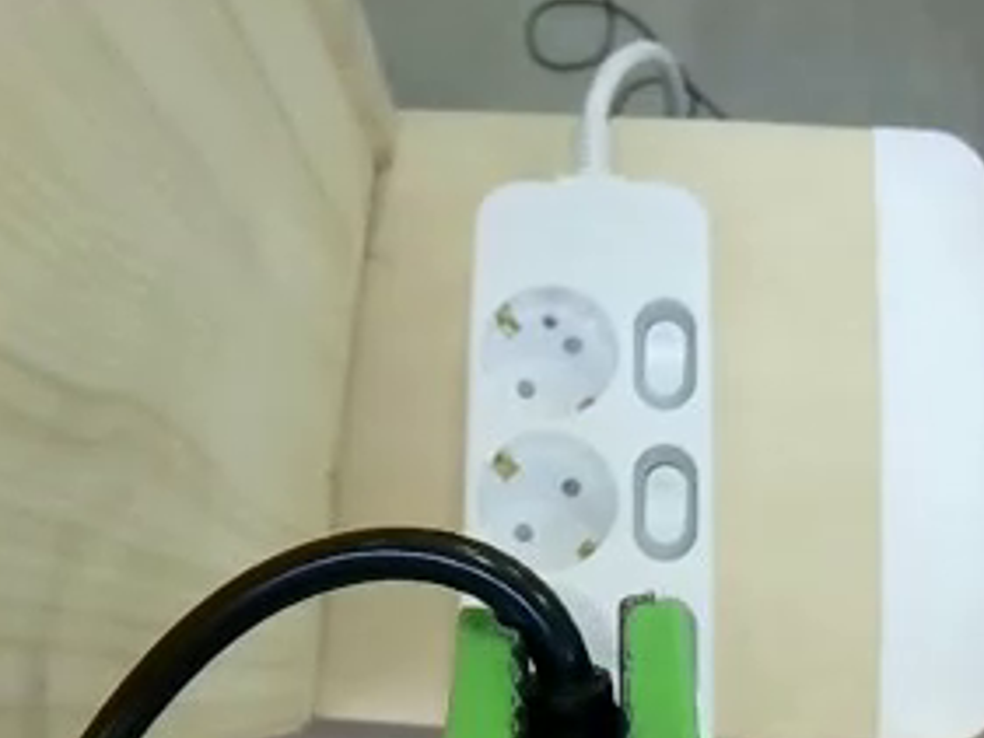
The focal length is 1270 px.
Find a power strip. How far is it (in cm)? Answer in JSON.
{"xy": [590, 299], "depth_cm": 35.8}
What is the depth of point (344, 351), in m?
0.387
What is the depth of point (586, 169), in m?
0.380
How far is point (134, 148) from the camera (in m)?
0.201
